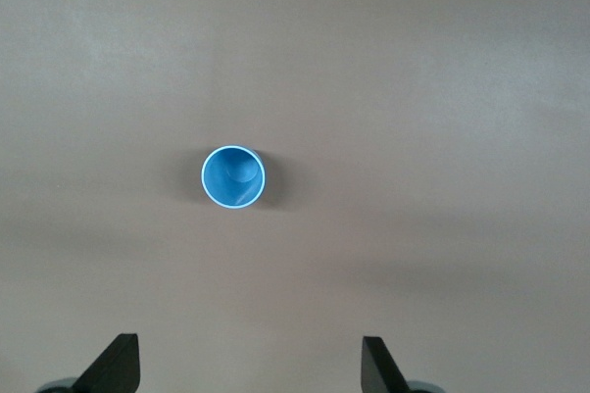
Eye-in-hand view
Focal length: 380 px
**Question:** Give the depth of the light-blue cup at pixel (233, 172) relative to the camera. Tell me briefly.
**Answer:** That's 56.7 centimetres.

**Question:** Determine, in the wrist camera frame, whether the TCP must shift up or down to point straight at the light-blue cup at pixel (233, 172). Tell me briefly.
**Answer:** Up, as the camera sees it.

**Question:** What lateral offset do the fingertips have to make up to be aligned with the light-blue cup at pixel (233, 172)? Tell me briefly.
**Answer:** 5.3 centimetres to the left, more or less.

